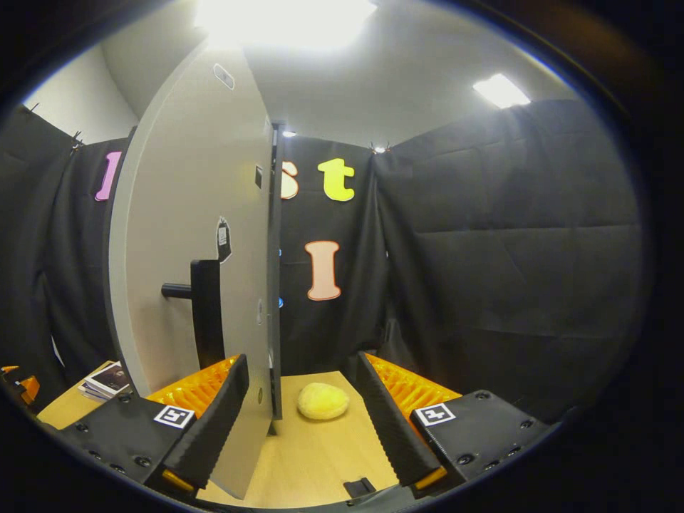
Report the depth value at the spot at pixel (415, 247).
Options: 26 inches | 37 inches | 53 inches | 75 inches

37 inches

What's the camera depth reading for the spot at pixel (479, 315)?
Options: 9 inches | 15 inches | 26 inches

26 inches

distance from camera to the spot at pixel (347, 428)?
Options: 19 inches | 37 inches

19 inches

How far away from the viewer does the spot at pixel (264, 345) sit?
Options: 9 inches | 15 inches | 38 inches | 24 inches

15 inches

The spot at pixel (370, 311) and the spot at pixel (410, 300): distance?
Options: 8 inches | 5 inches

8 inches

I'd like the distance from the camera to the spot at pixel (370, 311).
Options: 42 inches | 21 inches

42 inches

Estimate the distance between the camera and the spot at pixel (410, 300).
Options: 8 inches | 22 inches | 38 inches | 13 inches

38 inches

